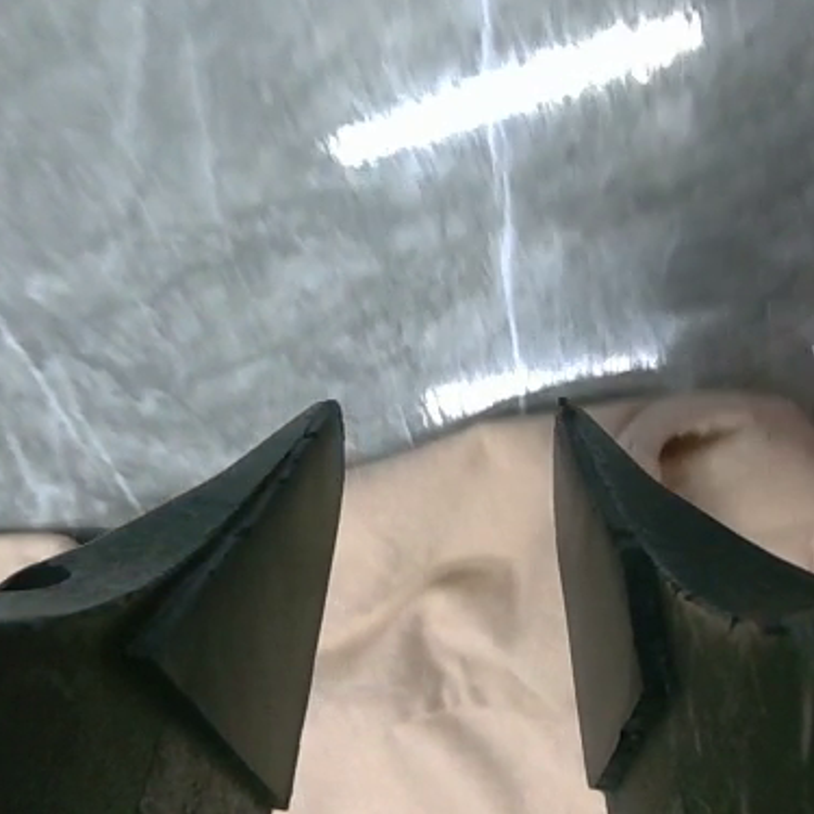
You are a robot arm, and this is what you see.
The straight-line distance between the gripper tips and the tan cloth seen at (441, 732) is 0.148 m.
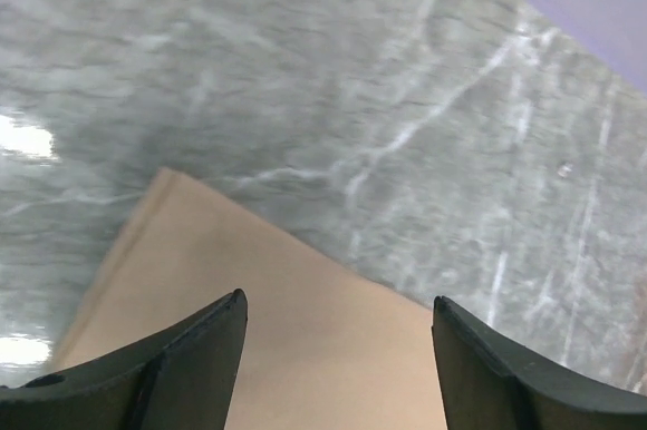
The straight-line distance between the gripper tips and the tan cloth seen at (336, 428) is 0.161 m.
